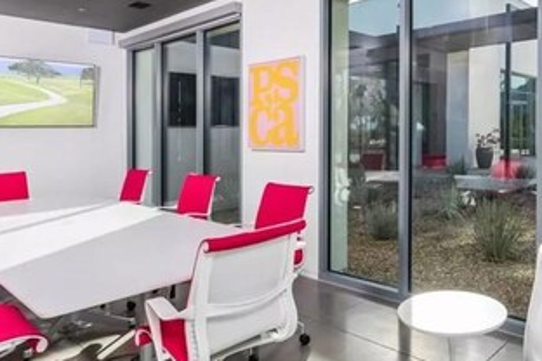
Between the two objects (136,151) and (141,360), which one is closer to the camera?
(141,360)

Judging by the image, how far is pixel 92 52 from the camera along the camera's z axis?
24.2 ft

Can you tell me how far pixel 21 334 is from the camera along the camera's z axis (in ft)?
7.37

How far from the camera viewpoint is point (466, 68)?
3435mm

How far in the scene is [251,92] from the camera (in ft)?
17.0

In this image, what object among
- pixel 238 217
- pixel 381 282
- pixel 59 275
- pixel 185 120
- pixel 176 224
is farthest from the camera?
pixel 185 120

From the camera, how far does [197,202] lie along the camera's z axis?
452 cm

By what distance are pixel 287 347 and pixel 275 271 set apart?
1.27m

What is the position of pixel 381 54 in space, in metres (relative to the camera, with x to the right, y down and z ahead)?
(0.94, -1.06, 4.04)

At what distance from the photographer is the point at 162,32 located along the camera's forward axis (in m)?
6.50

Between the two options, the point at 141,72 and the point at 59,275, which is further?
the point at 141,72

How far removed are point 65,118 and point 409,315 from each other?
616cm

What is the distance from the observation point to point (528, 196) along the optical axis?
303 cm

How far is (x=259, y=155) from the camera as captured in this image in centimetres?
519

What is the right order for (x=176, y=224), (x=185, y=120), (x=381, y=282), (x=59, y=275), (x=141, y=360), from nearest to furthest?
(x=59, y=275) → (x=141, y=360) → (x=176, y=224) → (x=381, y=282) → (x=185, y=120)

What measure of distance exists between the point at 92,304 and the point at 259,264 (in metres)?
0.60

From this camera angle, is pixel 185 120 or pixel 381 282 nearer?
pixel 381 282

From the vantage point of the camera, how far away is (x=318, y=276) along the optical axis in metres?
4.58

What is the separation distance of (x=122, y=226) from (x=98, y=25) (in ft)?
14.9

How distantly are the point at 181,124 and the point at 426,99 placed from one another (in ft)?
12.3

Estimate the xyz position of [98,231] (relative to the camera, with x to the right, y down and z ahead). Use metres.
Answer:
(-1.02, 0.32, 3.30)

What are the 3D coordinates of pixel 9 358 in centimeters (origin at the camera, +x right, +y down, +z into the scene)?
(-153, 108, 334)

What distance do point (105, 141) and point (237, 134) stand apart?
267 centimetres
